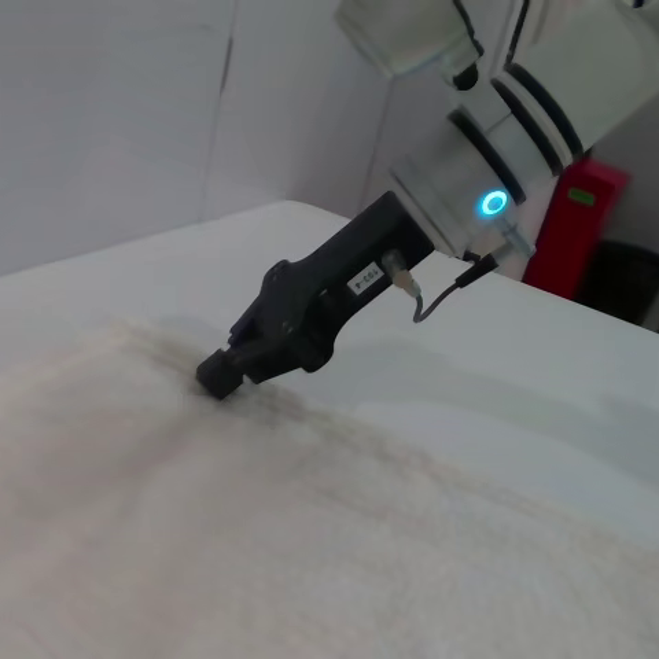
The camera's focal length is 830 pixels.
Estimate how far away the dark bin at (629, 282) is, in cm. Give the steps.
Real size ≈ 23.4 cm
Edge pixels: (587, 265), (658, 295)
Apparent size = √((658 - 587)² + (295 - 265)²) = 77 px
Distance from the camera = focal length · real size / apparent size = 830 · 23.4 / 77 = 252.2 cm
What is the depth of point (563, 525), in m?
0.437
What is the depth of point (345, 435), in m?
0.465
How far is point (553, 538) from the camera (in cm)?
42.4
